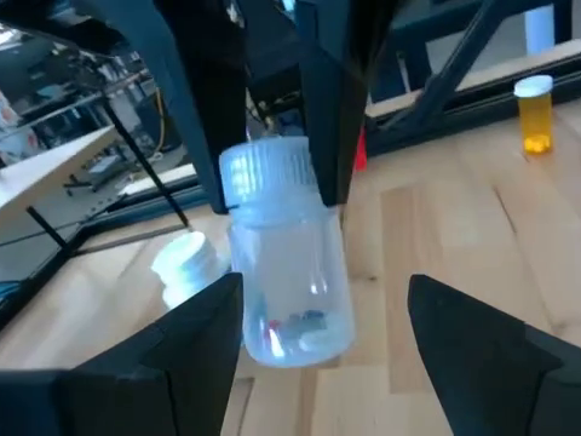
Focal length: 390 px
If two balls were rolled at equal speed straight from the camera, one to the white cap at (533, 86) and one to the small white bottle at (285, 229), which object would be hit first, the white cap at (533, 86) or the small white bottle at (285, 229)?
Answer: the small white bottle
Which way would a fan aimed from the white cap at (533, 86) at the small white bottle at (285, 229) push the air, right or left as seen by the camera?
Answer: left
In the camera image, which way does the gripper travel when it goes straight from the white cap at (533, 86) over to the small white bottle at (285, 229): right or left?
Answer: left
